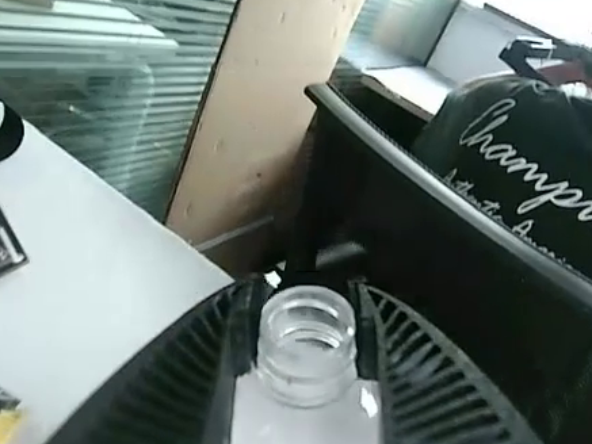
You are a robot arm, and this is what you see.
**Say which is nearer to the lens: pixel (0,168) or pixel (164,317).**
pixel (164,317)

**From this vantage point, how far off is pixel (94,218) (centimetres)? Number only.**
63.2

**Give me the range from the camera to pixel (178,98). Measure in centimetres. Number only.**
138.1

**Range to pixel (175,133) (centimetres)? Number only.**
143.9

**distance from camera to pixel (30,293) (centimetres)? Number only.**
50.9

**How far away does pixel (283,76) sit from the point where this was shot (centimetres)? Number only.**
140.2

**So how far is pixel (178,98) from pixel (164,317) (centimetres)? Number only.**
92.9

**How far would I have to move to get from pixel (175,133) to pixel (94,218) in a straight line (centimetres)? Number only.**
83.6

